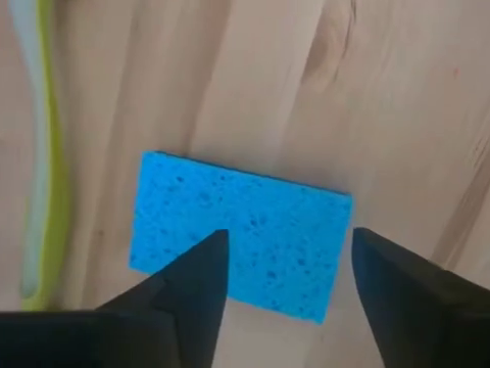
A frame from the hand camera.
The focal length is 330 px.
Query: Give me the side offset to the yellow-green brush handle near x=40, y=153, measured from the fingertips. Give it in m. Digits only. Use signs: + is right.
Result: -0.126
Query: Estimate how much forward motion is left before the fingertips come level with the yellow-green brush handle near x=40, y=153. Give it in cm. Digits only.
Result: 7.0
